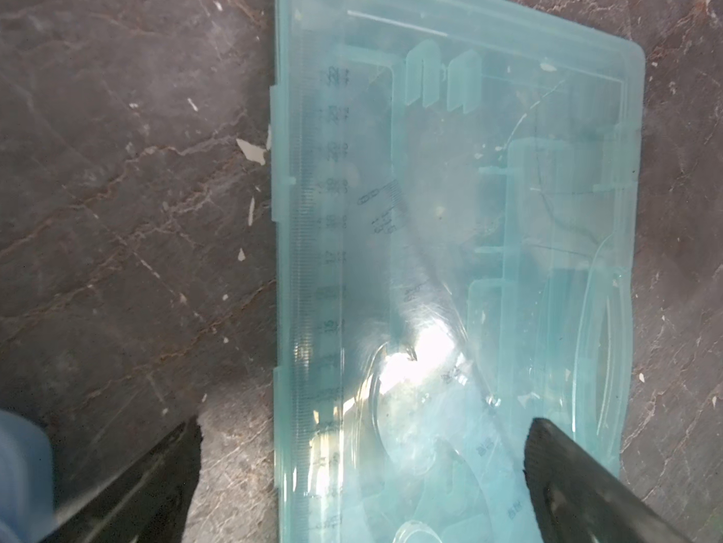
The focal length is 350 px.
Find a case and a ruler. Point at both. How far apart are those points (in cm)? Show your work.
Case: pixel (459, 193), depth: about 13.2 cm
Ruler: pixel (322, 274), depth: about 11.5 cm
Difference in the image plane: about 5.7 cm
Depth difference = 13.2 - 11.5 = 1.7 cm
Straight-line distance = sqrt(difference in the image plane^2 + depth difference^2) = sqrt(5.7^2 + 1.7^2) = 5.9 cm
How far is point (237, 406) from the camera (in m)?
0.11
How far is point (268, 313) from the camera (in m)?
0.11
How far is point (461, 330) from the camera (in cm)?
13.8
